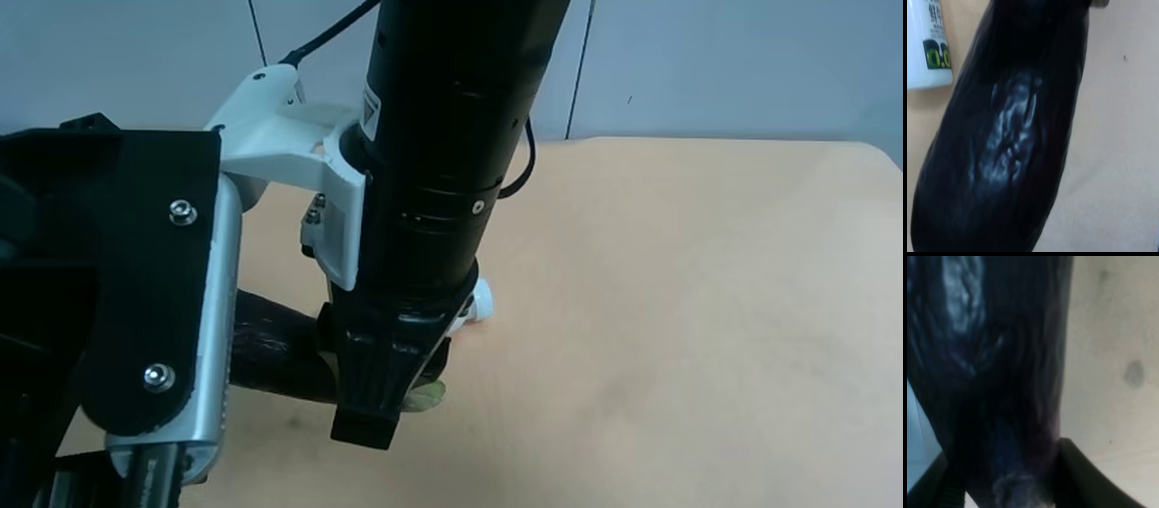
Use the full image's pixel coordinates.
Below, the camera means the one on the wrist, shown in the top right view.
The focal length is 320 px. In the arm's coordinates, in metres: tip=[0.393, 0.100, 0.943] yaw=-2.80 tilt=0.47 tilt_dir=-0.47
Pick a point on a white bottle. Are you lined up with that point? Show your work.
White bottle: at (917, 47)
Where the gripper would land: (1094, 136)
Gap right in the picture ~ -0.143 m
Gap up in the picture ~ 0.087 m
Picture right, in the arm's axes = (cos(yaw), sin(yaw)) = (cos(-2.80), sin(-2.80)) = (-0.942, -0.335)
Picture up, in the arm's axes = (-sin(yaw), cos(yaw)) = (0.335, -0.942)
Move = gap right * picture right + gap up * picture up = -0.143 * (-0.942, -0.335) + 0.087 * (0.335, -0.942) = (0.164, -0.034) m
Target = tip + move = (0.393, 0.100) + (0.164, -0.034) = (0.557, 0.066) m
Length of the move = sqrt(0.164**2 + (-0.034)**2) = 0.167 m
Lined up (within 0.02 m)? 0.167 >= 0.02, so no
